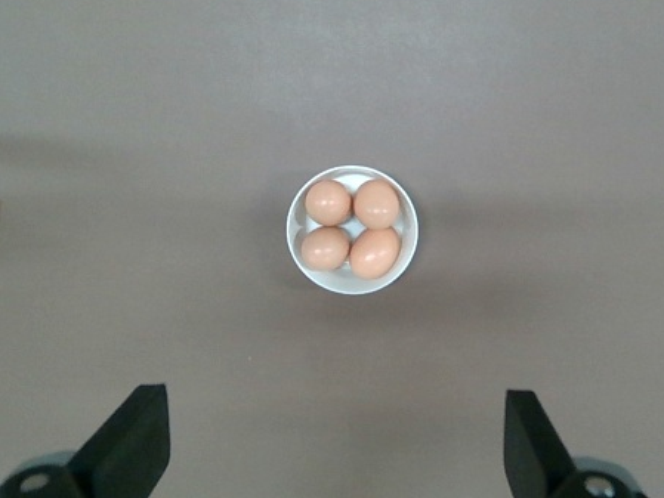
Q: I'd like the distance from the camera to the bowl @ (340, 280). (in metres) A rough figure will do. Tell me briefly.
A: The bowl @ (340, 280) appears at a camera distance of 0.53 m.
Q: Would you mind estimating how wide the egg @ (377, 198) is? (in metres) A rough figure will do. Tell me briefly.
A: The physical width of the egg @ (377, 198) comes out to 0.04 m.
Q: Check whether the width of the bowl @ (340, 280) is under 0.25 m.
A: Yes
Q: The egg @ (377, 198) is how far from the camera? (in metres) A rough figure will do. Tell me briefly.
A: From the viewpoint of this photo, the egg @ (377, 198) is 0.51 m away.
